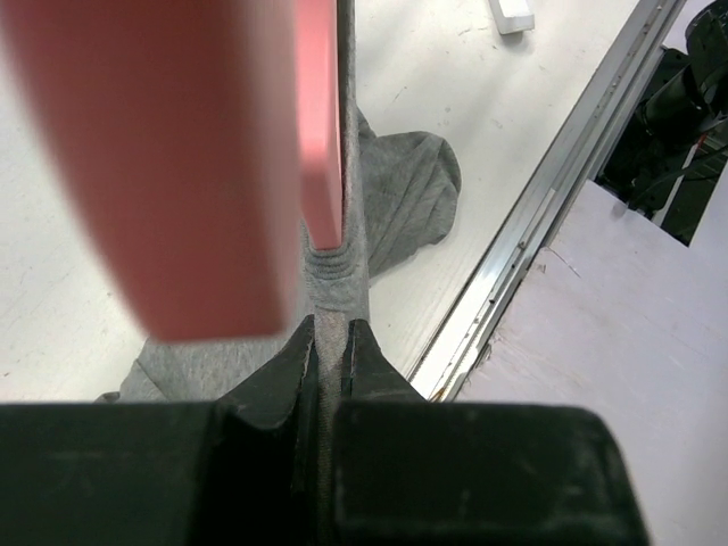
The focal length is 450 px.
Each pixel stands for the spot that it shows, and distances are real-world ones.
The segment joining point (545,216) and point (464,383) has a length of 18 centimetres.
The picture puts point (464,383) at a depth of 38 centimetres.
Straight-line distance, point (22,170) to point (710,373): 65 centimetres.
The depth at point (22,170) is 39 centimetres.
distance from point (415,73) to point (532,87) is roughly 13 centimetres
The z-distance from the camera to point (365,75) is 45 centimetres.
